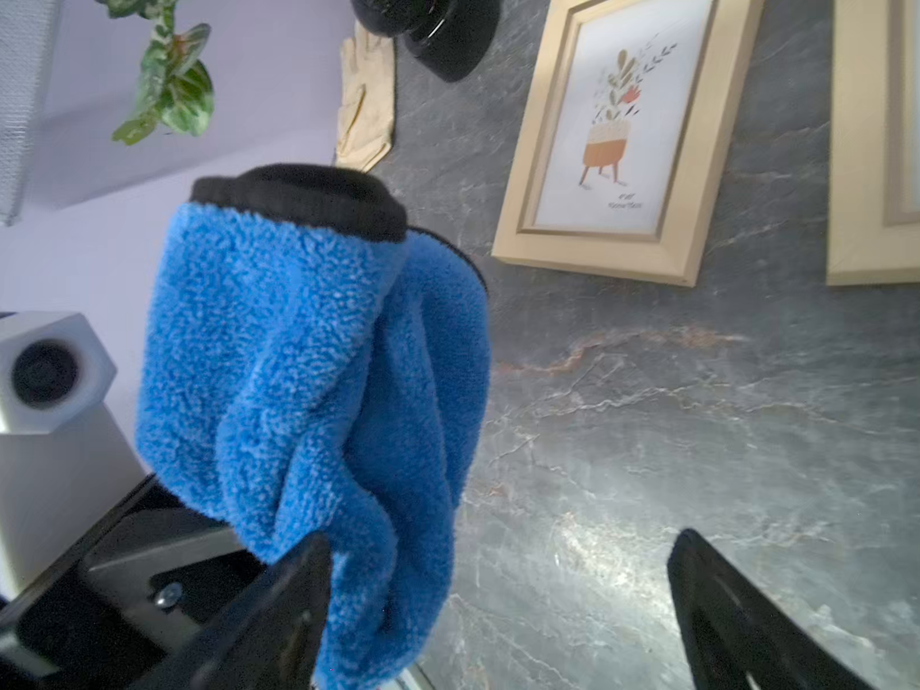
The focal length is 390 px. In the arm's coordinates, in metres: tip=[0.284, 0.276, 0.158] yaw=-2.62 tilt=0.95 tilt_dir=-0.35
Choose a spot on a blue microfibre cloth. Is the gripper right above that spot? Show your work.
Blue microfibre cloth: at (315, 377)
Where the gripper would land: (691, 494)
Offset right in the image: about -0.023 m
Offset up in the image: about 0.041 m
Image right, in the arm's axes = (cos(yaw), sin(yaw)) = (cos(-2.62), sin(-2.62)) = (-0.867, -0.498)
Image up, in the arm's axes = (-sin(yaw), cos(yaw)) = (0.498, -0.867)
Move = offset right * image right + offset up * image up = -0.023 * (-0.867, -0.498) + 0.041 * (0.498, -0.867) = (0.040, -0.024) m
New position = tip + move = (0.284, 0.276) + (0.040, -0.024) = (0.324, 0.252) m
Length of the move = sqrt(0.040^2 + (-0.024)^2) = 0.047 m
Lined up (within 0.02 m)? 0.047 >= 0.02, so no
